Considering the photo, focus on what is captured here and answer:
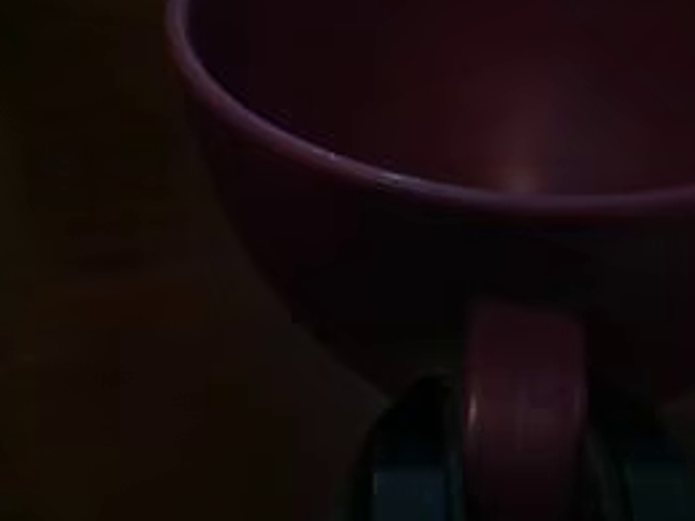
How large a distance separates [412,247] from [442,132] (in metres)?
0.08

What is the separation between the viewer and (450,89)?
7.31 inches

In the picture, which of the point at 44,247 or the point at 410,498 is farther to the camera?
the point at 44,247

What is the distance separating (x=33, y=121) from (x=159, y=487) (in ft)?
0.69

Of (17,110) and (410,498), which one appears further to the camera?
(17,110)

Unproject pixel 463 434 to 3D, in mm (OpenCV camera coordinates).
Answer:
(10, 15, 91)

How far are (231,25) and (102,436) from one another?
0.16m

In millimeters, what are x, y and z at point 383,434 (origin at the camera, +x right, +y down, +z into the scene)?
(3, 15, 92)

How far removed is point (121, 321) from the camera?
0.32m

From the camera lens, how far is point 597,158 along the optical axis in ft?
0.60

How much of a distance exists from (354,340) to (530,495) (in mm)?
42

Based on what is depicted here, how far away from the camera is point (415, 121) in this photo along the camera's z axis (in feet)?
0.61

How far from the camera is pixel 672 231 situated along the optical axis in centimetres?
10.0

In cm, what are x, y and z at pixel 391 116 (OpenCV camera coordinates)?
(0.7, -2.4, 18.4)

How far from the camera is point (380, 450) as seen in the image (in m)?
0.09

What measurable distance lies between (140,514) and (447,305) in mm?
176

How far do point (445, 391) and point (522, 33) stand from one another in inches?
3.91

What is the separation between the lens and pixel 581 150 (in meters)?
0.18

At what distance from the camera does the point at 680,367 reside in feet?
0.40

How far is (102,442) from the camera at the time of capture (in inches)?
11.28
